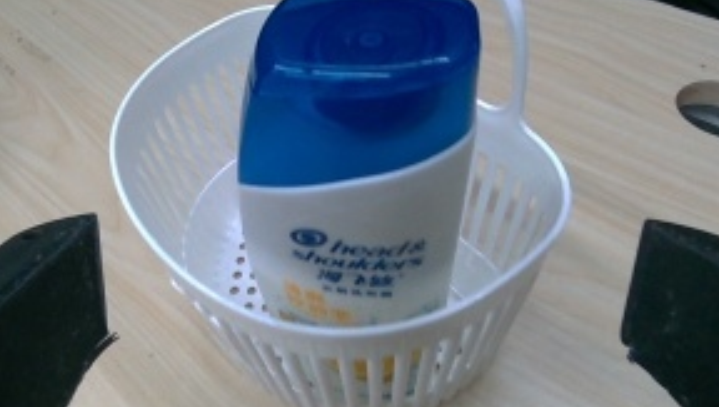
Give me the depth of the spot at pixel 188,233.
23.4 centimetres.

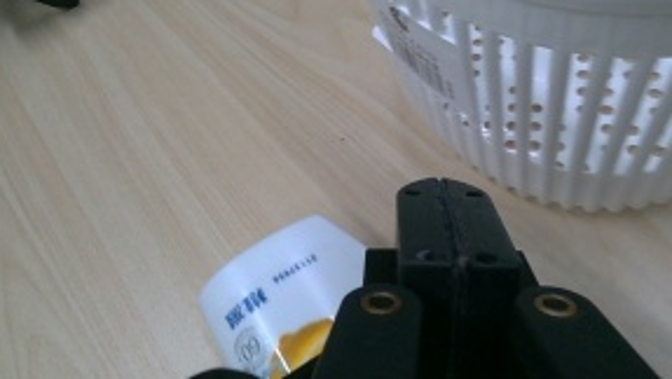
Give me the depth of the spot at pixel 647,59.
9.4 centimetres.

